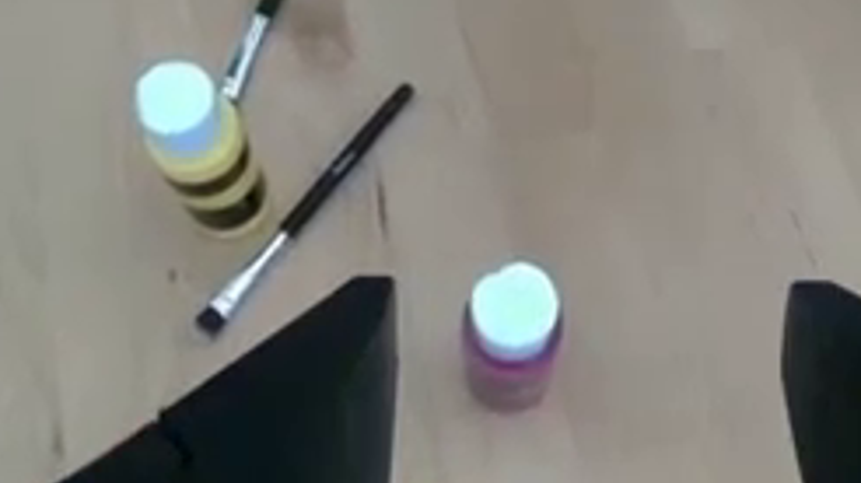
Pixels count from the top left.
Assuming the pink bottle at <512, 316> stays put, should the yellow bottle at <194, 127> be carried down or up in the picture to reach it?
Down
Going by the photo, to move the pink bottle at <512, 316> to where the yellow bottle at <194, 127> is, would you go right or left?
Left
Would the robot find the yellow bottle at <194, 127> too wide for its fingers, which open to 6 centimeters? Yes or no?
No
